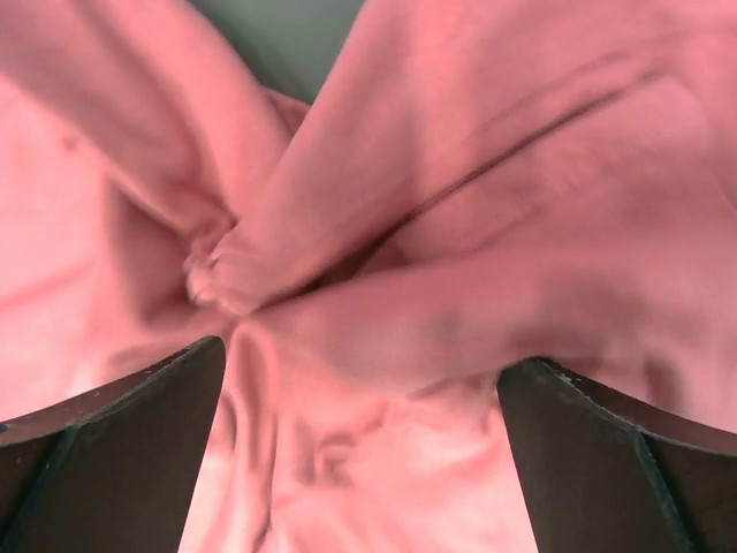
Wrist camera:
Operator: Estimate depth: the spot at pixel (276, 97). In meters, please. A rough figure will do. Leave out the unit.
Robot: 0.16
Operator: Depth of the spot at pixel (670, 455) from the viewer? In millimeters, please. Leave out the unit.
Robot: 64
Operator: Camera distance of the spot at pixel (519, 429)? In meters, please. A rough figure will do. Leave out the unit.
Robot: 0.12
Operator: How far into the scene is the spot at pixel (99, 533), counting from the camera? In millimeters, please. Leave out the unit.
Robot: 79
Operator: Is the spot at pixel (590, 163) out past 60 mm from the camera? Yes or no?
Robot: yes
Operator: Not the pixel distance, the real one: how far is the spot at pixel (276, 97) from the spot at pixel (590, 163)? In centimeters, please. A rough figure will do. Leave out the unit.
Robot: 11
